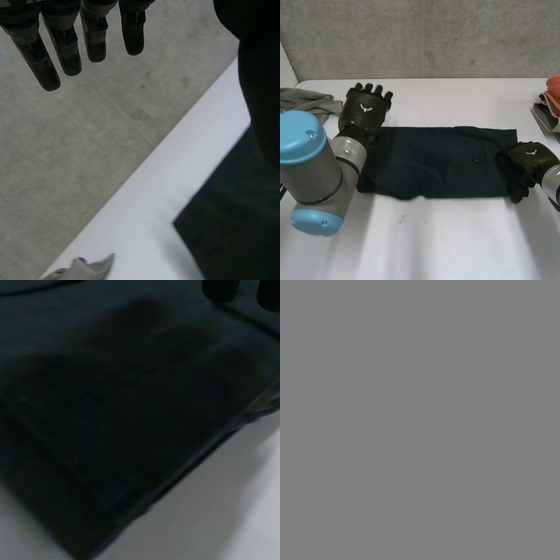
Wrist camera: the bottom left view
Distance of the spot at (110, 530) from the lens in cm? 15.2
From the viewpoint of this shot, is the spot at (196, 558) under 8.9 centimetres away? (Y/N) N
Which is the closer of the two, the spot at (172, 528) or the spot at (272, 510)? spot at (172, 528)
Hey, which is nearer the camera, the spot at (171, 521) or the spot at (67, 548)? spot at (67, 548)
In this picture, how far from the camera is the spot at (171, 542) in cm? 16.5
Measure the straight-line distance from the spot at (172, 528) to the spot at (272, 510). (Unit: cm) 5.4
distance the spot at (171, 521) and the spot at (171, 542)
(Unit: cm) 1.0
